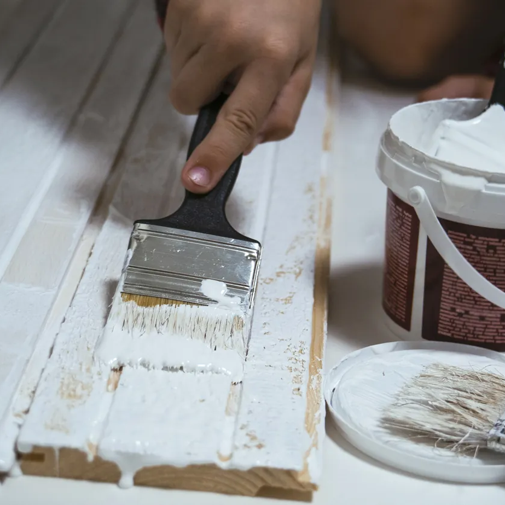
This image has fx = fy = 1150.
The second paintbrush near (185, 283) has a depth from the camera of 588mm.
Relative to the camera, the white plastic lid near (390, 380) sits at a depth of 587mm.
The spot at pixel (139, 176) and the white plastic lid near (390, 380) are 245mm apart.
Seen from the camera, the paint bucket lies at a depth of 580mm.
